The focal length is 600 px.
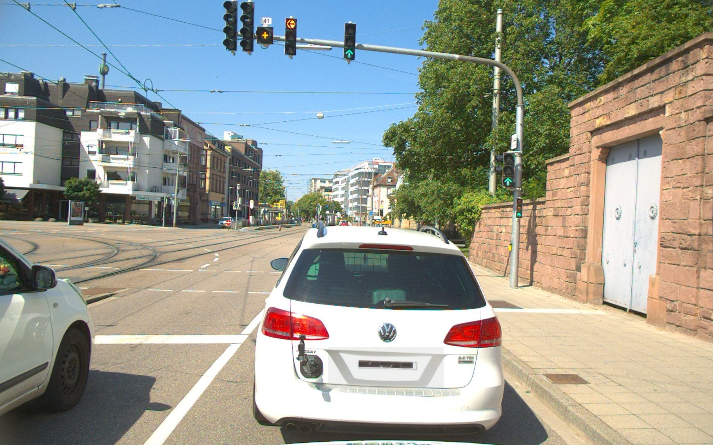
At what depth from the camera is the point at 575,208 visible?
12.4m

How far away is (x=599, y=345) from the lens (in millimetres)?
7169

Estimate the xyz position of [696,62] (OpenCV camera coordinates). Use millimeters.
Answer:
(4605, -2054, 8272)

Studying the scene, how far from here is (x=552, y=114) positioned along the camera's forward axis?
19.7 m

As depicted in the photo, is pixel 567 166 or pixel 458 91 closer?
pixel 567 166

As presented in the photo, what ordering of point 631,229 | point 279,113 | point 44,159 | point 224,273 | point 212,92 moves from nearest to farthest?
1. point 631,229
2. point 224,273
3. point 212,92
4. point 279,113
5. point 44,159

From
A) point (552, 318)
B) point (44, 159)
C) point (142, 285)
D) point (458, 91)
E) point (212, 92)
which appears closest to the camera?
point (552, 318)

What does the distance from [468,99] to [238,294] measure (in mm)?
16072

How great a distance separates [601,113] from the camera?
11.3 meters

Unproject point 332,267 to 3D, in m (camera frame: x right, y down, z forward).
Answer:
(-0.18, 0.29, 3.72)

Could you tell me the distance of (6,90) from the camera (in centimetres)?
6647

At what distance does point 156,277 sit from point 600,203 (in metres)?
10.1

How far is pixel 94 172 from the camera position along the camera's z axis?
6963 centimetres

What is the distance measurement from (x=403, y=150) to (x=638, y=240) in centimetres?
1882

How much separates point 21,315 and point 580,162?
423 inches

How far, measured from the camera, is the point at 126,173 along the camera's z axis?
74967 millimetres

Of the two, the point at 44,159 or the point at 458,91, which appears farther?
the point at 44,159

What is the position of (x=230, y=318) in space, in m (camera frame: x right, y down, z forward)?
(-1.95, 1.40, 8.86)

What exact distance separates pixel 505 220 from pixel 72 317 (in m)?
15.1

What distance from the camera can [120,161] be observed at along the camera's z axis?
6803 cm

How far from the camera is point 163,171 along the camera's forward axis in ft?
246

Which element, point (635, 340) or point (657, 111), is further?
point (657, 111)

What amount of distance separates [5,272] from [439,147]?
24665 mm
